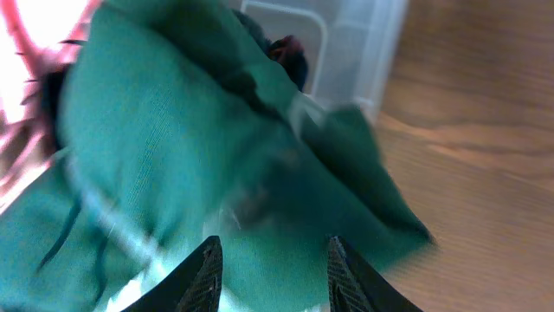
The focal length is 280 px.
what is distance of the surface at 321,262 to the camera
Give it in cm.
~14.1 cm
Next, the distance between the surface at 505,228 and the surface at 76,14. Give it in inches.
~17.1 in
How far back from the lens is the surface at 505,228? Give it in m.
~0.264 m
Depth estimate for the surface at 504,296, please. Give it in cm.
~27.6 cm
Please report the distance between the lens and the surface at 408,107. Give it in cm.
~25.1 cm
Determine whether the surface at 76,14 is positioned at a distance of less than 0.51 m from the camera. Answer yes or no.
Yes
